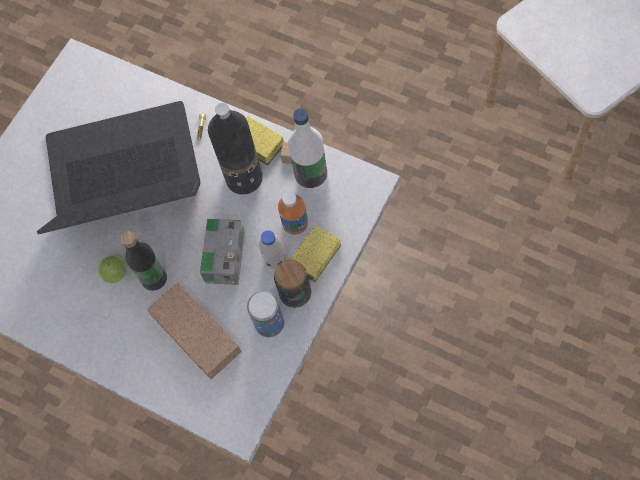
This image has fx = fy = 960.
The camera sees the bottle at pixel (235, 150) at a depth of 2.0 meters.
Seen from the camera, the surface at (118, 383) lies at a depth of 2.1 meters.
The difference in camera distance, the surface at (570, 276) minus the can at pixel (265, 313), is 1.1 meters.
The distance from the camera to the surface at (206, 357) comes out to 2.0 meters.
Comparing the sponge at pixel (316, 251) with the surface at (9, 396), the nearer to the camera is the sponge at pixel (316, 251).
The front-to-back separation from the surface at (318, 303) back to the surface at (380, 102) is 1.2 meters.
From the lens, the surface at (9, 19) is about 3.6 meters away.
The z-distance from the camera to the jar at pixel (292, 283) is 2.0 meters.
